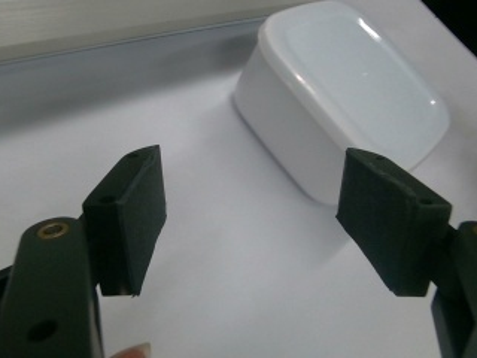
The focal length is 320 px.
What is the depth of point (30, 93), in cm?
18.1
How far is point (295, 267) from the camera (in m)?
0.194
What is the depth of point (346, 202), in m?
0.104
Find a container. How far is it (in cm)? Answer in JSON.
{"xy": [333, 94], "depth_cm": 18.8}
